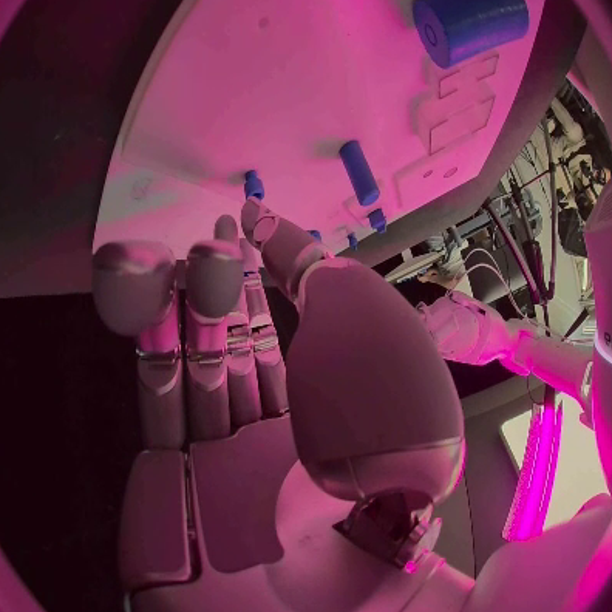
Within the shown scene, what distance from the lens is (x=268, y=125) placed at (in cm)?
10.7

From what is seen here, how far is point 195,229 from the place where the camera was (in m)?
0.173

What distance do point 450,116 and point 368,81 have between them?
0.075 meters

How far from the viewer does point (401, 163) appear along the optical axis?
188mm

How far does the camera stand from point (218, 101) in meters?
0.080

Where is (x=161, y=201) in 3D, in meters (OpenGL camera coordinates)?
(-0.108, 0.062, -0.123)

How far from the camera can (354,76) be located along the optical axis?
90 millimetres

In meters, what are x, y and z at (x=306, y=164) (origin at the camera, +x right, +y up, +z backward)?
(0.001, 0.091, -0.152)

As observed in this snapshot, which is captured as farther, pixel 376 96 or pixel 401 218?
pixel 401 218

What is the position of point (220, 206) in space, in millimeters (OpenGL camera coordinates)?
(-73, 68, -158)

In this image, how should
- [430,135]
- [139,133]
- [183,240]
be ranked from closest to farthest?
[139,133], [430,135], [183,240]

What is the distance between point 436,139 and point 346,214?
0.461 feet

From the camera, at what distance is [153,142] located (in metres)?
0.082

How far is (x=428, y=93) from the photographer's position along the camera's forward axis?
0.108m

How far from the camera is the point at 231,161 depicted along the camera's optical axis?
0.121m

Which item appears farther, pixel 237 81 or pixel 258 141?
pixel 258 141

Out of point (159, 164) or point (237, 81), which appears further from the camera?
point (159, 164)

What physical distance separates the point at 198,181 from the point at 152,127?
51 mm

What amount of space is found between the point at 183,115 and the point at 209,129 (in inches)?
0.69

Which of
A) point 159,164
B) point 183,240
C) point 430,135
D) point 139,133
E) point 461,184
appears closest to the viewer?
point 139,133

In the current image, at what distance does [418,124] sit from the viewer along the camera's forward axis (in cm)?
13.5

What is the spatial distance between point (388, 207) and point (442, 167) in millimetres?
92

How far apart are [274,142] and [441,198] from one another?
0.364 metres
